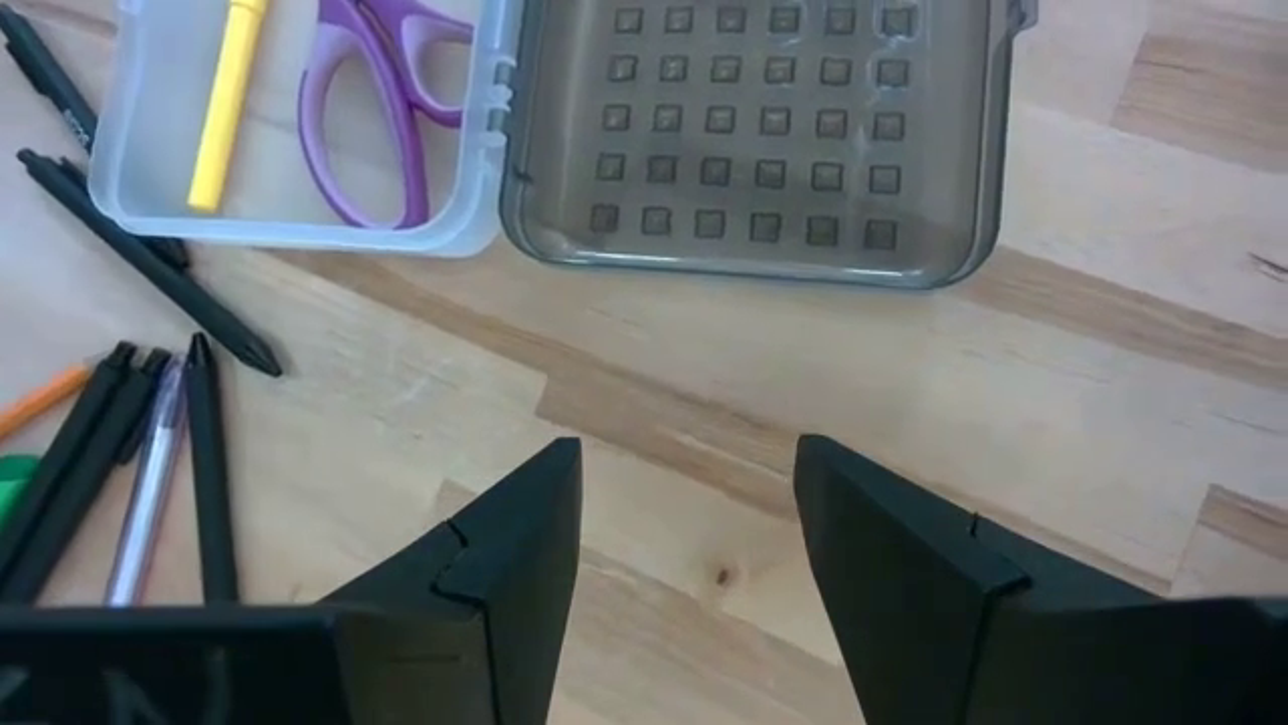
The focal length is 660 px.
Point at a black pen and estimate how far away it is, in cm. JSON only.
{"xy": [176, 284], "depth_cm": 23.4}
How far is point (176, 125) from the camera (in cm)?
22.6
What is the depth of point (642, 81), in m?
0.212
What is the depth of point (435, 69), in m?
0.223
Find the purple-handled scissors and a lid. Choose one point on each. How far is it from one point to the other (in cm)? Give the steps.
Purple-handled scissors: pixel (383, 29), depth ≈ 22.4 cm
Lid: pixel (753, 137), depth ≈ 20.4 cm
Gap in the image plane ≈ 13.2 cm
Depth gap = 22.4 − 20.4 = 2.0 cm
Straight-line distance = √(gap in the image plane² + depth gap²) = √(13.2² + 2.0²) = 13.4 cm
